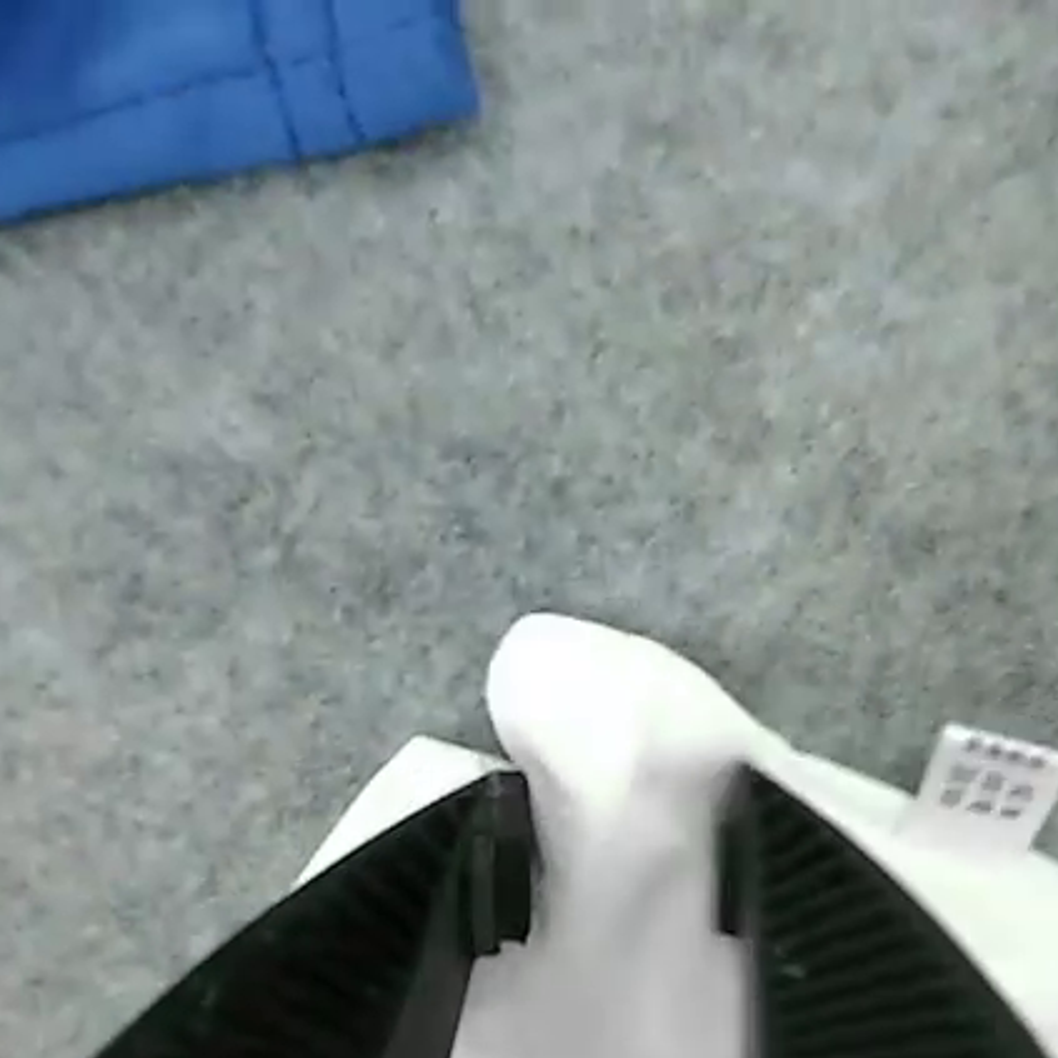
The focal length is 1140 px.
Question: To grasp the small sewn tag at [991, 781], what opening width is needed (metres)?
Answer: About 0.015 metres

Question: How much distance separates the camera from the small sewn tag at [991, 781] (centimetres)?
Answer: About 13.4 centimetres

